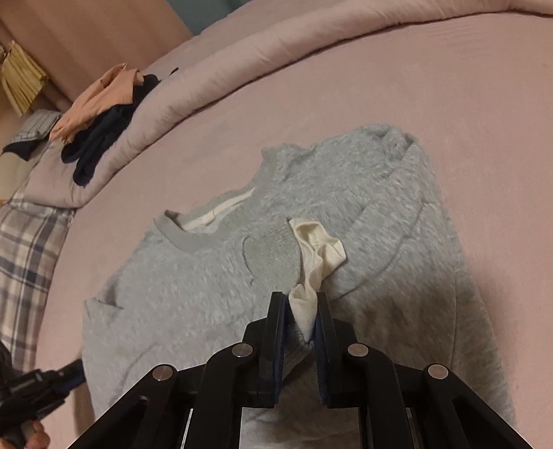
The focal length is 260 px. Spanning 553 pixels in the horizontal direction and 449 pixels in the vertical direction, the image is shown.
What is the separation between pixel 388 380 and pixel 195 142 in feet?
1.322

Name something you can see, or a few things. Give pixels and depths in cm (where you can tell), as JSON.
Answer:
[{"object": "plaid cloth", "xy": [16, 249]}, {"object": "rolled pink duvet", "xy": [343, 28], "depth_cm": 31.4}, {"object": "sweater", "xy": [216, 304], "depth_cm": 18.8}]

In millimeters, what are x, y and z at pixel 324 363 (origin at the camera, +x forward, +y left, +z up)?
(75, -15, -45)

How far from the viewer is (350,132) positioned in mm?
202

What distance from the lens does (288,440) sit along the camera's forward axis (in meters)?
0.111

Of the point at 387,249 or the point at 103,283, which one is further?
the point at 103,283

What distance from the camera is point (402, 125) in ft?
0.639

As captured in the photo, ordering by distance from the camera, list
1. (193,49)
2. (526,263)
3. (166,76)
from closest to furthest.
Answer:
(526,263) → (166,76) → (193,49)

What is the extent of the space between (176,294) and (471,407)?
230 mm

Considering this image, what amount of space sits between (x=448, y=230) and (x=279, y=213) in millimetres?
122

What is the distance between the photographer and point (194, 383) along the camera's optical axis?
2.70 inches

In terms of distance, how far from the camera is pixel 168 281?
0.776 feet

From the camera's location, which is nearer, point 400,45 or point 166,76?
point 400,45

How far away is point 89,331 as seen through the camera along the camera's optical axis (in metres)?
0.271

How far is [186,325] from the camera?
19.5 cm

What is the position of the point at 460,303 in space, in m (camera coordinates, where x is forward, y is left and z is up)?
(0.101, -0.089, -0.039)

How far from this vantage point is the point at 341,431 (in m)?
0.102

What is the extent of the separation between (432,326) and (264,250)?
11.9 cm
